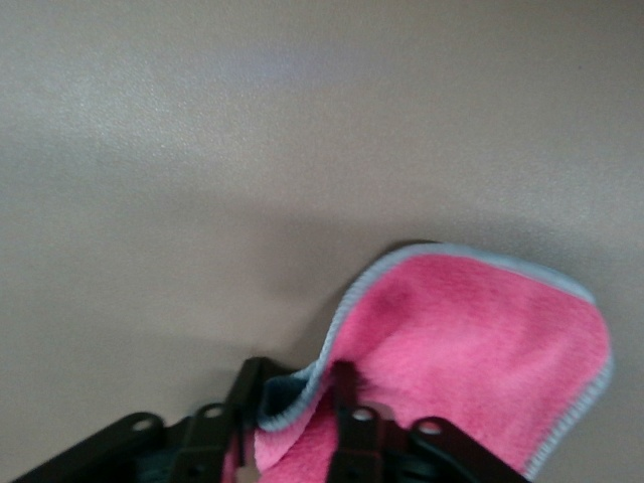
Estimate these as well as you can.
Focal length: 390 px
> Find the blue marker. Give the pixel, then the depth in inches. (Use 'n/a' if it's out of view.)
n/a
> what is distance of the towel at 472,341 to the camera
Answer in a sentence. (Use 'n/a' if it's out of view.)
That's 5.5 in.
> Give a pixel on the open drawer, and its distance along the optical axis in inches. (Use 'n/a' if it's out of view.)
n/a
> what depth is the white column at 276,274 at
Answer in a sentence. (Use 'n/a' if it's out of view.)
n/a
